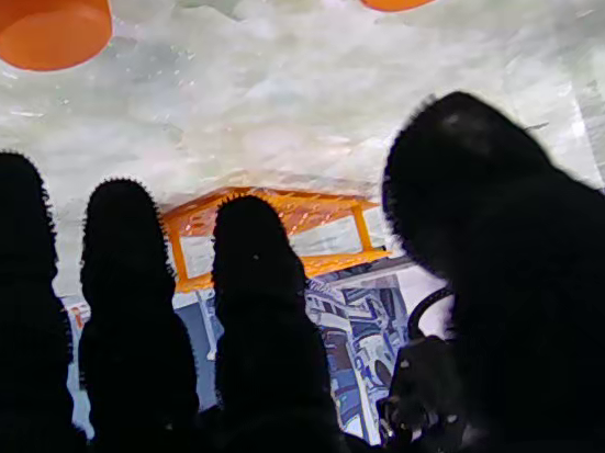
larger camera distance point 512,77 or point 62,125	point 512,77
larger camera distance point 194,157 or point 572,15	point 194,157
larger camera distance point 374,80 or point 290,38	point 374,80
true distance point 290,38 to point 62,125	3.8 inches
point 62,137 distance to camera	9.6 inches
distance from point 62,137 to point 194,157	3.5 inches
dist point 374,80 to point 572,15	3.1 inches
